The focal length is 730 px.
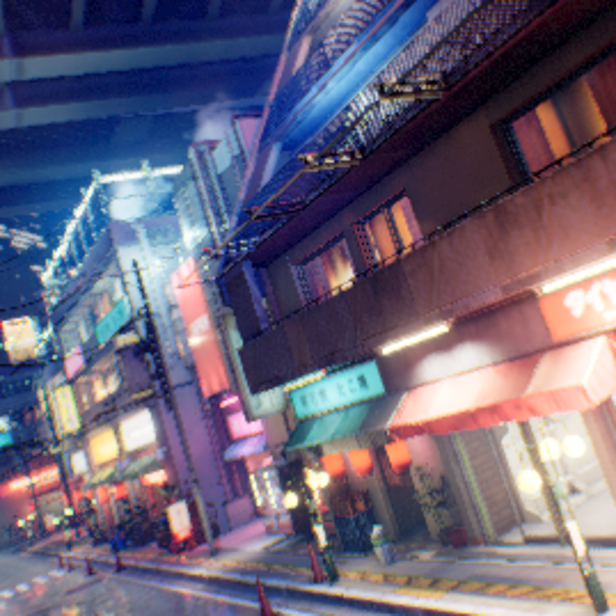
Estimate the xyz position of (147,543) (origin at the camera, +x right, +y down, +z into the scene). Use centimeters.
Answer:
(-678, 994, 3418)

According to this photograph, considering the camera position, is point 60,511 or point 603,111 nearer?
point 603,111

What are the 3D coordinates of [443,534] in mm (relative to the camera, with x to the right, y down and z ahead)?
(2810, 4496, 15448)

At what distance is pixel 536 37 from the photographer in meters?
9.40

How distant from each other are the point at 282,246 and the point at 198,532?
599 inches

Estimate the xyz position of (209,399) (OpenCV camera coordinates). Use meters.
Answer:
(-3.79, 3.43, 30.35)

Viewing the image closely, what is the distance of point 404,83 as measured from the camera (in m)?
10.0

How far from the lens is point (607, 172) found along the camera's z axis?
8.27m

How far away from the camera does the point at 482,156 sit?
11.8 m

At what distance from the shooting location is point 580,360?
1038 centimetres

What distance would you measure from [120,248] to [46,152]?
26175 mm

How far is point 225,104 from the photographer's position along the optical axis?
54525mm

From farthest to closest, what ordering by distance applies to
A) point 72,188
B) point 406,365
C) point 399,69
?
1. point 72,188
2. point 406,365
3. point 399,69

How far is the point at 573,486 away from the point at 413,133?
839 centimetres

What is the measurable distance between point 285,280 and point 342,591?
289 inches

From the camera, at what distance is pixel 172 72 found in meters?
43.5

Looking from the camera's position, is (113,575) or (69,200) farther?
(69,200)

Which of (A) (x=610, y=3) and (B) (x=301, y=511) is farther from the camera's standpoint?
(B) (x=301, y=511)

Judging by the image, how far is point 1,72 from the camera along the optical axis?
35.8 meters

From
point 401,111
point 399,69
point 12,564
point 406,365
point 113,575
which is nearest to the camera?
point 401,111

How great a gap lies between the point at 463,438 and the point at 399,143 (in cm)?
620

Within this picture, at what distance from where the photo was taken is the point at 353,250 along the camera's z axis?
15.8 metres

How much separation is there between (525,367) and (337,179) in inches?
186
